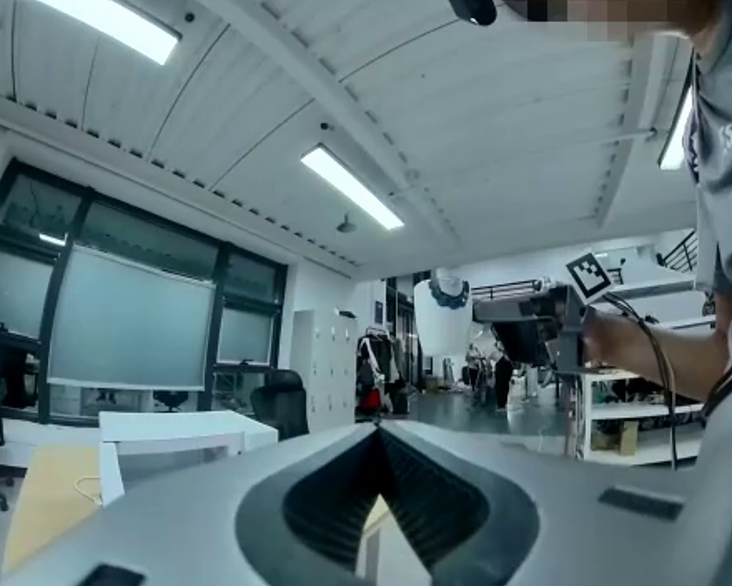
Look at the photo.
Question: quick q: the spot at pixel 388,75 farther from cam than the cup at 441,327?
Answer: Yes.

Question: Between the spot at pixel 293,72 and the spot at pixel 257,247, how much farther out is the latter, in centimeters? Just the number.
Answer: 214

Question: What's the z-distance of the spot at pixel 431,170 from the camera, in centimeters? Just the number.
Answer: 224

